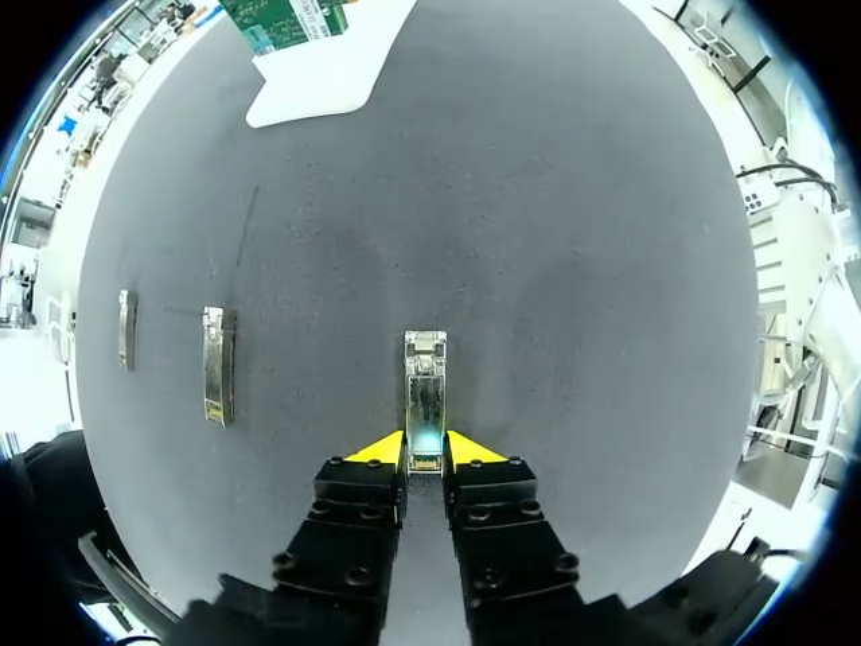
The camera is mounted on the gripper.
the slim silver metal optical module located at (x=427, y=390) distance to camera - 10.4 centimetres
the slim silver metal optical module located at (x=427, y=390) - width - 1.5 centimetres
